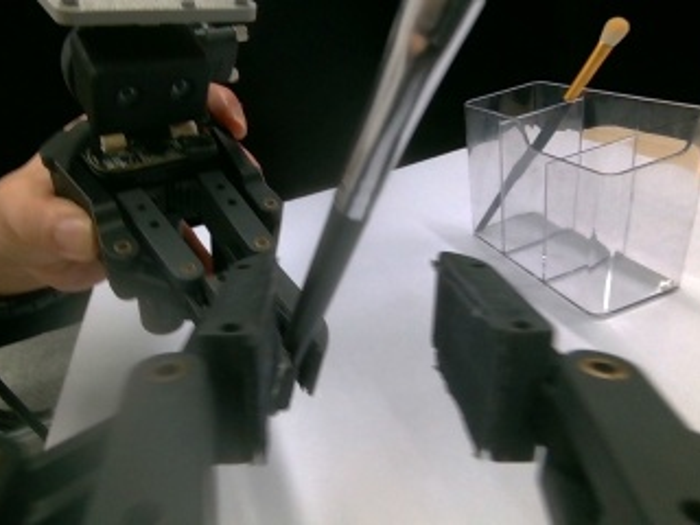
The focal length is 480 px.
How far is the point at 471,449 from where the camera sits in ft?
0.70

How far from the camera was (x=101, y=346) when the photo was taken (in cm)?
32.9

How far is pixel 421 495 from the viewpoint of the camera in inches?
7.75

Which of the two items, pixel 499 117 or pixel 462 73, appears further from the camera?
pixel 462 73

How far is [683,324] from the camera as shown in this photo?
25.4 cm

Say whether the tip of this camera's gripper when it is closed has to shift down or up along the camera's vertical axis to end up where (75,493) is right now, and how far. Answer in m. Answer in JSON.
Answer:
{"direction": "down", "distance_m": 0.024}

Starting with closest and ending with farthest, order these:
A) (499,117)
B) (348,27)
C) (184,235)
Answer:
1. (184,235)
2. (499,117)
3. (348,27)

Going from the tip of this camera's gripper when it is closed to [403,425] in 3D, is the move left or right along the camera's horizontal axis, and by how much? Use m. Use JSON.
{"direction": "right", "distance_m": 0.024}

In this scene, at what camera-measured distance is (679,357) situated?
23.7cm

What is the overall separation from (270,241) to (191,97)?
6.2cm

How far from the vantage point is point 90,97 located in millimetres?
150

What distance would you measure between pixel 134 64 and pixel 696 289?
30.0cm

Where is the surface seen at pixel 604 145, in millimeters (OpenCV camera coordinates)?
(146, -67, 282)

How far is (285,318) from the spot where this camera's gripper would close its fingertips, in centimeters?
3.6

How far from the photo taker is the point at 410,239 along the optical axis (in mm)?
381

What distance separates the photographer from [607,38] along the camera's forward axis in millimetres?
280

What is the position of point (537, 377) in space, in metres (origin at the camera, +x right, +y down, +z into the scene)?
(0.025, 0.016, 0.067)

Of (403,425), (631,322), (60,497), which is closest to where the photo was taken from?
(60,497)

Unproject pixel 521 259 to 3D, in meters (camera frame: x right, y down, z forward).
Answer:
(0.110, -0.002, 0.315)

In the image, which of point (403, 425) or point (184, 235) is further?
point (403, 425)

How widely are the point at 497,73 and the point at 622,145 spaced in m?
0.63

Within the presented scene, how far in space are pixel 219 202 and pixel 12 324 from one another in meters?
1.61

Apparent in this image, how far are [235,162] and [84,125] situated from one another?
0.188 feet

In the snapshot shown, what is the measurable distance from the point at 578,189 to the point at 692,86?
1.07 metres

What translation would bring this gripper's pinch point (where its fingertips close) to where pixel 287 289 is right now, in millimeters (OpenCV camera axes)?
(-21, 2, 38)

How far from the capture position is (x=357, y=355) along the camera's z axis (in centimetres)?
27.6

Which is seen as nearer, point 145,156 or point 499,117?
point 145,156
